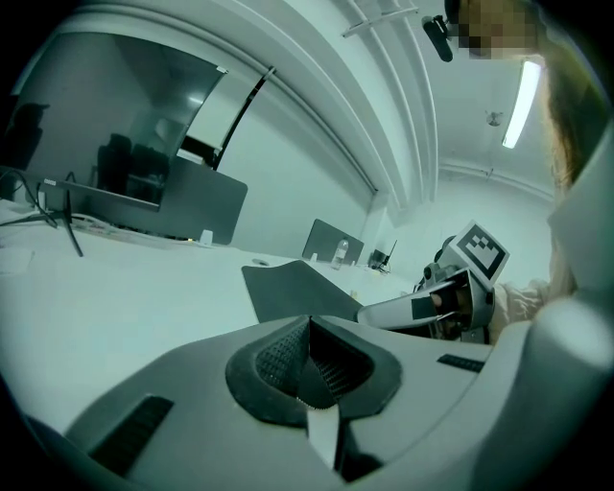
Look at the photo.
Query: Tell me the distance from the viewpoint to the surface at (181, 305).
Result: Close to 0.171 m.
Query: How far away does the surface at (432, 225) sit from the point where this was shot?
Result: 2.029 m from the camera.
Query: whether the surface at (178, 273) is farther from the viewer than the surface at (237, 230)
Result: No
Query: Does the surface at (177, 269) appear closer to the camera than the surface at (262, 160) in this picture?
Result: Yes
